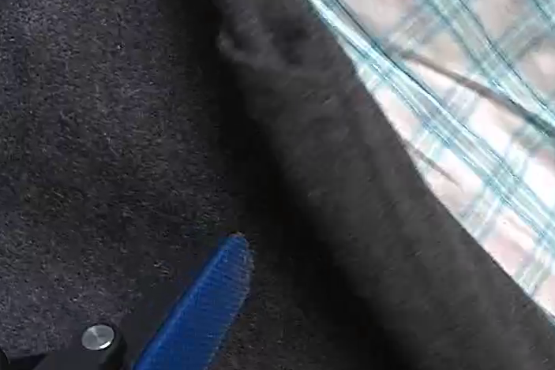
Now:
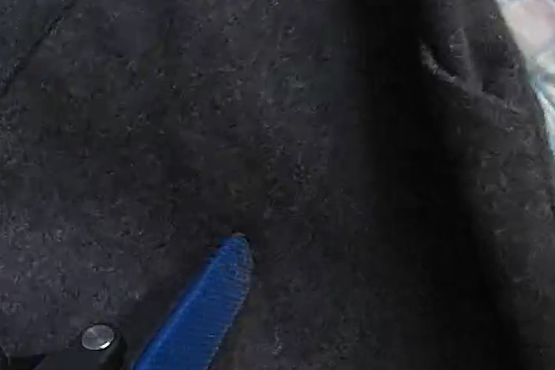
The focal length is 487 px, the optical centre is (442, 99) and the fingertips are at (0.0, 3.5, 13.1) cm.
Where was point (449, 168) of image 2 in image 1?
[263, 142]
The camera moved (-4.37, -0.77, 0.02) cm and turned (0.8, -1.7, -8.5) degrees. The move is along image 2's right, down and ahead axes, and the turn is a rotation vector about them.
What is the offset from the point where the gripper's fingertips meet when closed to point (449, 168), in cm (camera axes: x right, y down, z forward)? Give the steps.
Match in image 1: (263, 142)
Lens distortion: small
With the camera's turn undone = (263, 142) rotated by (-0.8, 1.7, 8.5) degrees = (274, 123)
Disparity in x = 274 - 449 = -175 px
Pixels from centre = 274 - 442 = -168 px
Depth = (focal length * move right - pixels from centre * move ahead) / disparity = (487 * (-4.37) - (-168) * 0.02) / (-175) = (-2128.19 - (-3.36)) / (-175) = -2124.83 / (-175) = 12.1 cm
Right of the camera = (x - centre x) * depth / focal length = (449 - 442) * 12.1 / 487 = 0.2 cm
Down from the camera = (y - centre y) * depth / focal length = (168 - 99) * 12.1 / 487 = 1.7 cm
Offset = (right, down, depth) - fingertips = (0.2, 1.7, 12.1) - (0.0, 3.5, 13.1) = (0.2, -1.8, -1.0) cm
Between the fingers? no
